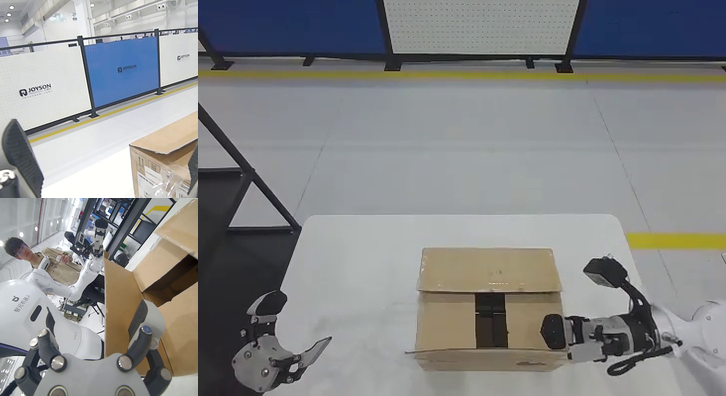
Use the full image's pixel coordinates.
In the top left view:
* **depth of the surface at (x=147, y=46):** 3.0 m.
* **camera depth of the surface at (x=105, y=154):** 1.7 m.
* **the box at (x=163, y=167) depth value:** 0.3 m.
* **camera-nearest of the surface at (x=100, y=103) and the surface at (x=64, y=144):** The surface at (x=64, y=144).
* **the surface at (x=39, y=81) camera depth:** 2.3 m.
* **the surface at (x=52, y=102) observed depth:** 2.4 m.
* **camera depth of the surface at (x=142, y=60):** 3.0 m.
